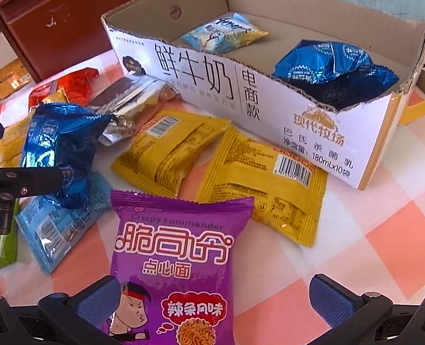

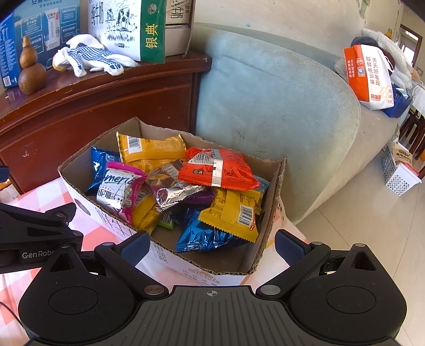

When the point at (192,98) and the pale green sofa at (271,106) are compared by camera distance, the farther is the point at (192,98).
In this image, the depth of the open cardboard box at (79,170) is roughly 25.5 centimeters.
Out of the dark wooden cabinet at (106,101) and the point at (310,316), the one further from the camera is the dark wooden cabinet at (106,101).
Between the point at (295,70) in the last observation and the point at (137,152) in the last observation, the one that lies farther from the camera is the point at (137,152) in the last observation.
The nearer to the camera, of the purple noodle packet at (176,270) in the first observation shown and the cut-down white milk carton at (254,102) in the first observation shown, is the purple noodle packet.
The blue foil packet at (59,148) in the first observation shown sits 18.0 centimeters from the camera.
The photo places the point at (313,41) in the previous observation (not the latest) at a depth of 18.8 centimeters.
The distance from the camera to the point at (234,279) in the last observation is 16.5 centimeters.
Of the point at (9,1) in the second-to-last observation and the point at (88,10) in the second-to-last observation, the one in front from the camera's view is the point at (9,1) in the second-to-last observation.
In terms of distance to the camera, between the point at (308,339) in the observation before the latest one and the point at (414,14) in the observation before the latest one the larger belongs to the point at (414,14) in the observation before the latest one.
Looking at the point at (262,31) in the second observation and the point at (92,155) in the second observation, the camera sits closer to the point at (92,155) in the second observation.
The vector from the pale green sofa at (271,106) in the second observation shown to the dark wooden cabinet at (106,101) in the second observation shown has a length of 27.1 centimeters.
